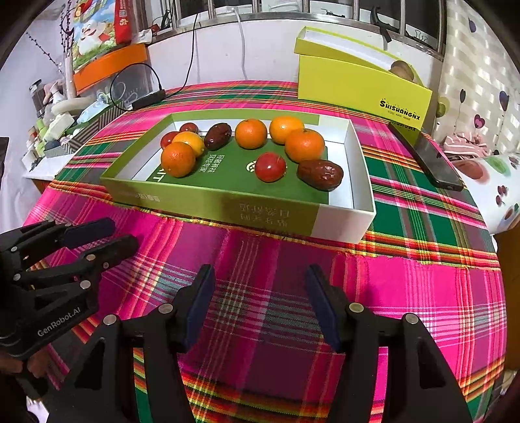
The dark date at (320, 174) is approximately 3 cm in width.
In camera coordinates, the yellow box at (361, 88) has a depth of 28 cm.
